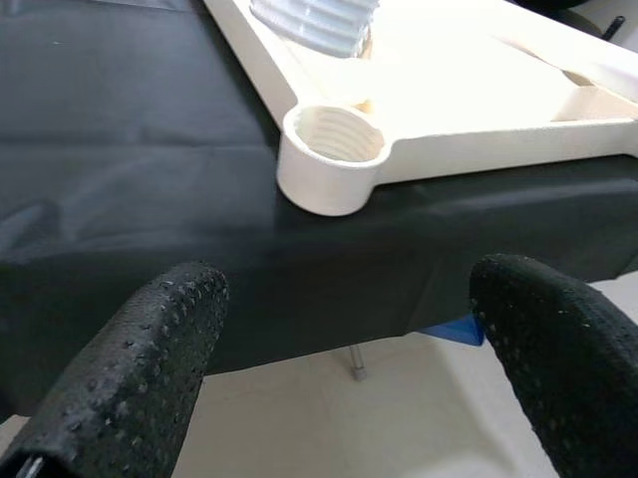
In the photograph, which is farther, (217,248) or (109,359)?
(217,248)

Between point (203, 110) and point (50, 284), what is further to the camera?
point (203, 110)

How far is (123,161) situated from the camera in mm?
233

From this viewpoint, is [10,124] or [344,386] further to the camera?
[344,386]

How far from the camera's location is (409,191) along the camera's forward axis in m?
0.27

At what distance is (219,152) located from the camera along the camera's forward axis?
26.1cm

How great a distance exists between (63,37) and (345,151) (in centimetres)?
23.3

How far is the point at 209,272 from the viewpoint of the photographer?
9.3cm

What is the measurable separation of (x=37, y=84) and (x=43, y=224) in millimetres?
124

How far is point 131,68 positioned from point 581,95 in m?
0.39

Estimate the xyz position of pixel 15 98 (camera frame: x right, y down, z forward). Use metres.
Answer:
(-0.186, -0.085, 0.244)

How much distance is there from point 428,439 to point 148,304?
934mm

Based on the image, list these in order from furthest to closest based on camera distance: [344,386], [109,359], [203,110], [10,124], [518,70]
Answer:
[344,386], [518,70], [203,110], [10,124], [109,359]

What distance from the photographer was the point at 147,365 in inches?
2.47

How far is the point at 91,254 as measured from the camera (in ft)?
0.62

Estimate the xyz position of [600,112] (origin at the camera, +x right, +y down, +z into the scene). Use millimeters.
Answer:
(259, -117, 376)

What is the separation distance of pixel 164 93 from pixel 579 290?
0.955 ft

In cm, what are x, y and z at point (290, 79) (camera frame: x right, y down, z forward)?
(-2.1, -10.5, 26.8)

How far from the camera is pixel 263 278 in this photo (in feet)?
0.75

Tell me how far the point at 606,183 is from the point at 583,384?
0.33m

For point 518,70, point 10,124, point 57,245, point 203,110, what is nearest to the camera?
point 57,245

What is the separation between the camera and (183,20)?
0.37 meters

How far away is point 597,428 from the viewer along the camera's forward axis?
2.47 inches
